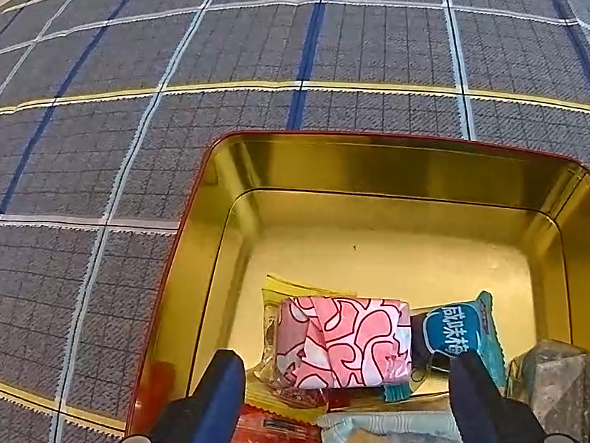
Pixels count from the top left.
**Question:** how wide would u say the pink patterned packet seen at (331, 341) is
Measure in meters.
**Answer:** 0.031 m

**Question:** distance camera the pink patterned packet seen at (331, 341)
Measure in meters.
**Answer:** 0.145 m

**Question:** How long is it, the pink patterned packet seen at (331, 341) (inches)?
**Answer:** 1.9 in

